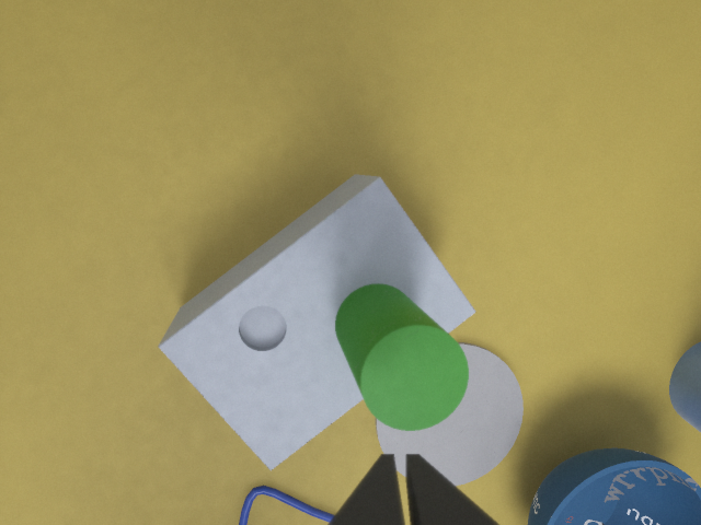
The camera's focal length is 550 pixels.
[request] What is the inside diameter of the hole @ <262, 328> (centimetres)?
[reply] 2.0
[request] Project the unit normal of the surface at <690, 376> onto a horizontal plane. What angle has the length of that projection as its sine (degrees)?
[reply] 83
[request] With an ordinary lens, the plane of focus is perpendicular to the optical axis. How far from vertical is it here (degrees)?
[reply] 77
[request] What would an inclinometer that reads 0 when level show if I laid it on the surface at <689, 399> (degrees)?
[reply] 83
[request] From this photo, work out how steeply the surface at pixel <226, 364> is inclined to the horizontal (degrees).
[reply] 0
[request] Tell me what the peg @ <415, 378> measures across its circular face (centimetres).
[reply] 3.6
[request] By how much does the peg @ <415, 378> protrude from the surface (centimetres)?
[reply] 6.4
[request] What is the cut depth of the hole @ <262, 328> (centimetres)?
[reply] 0.5
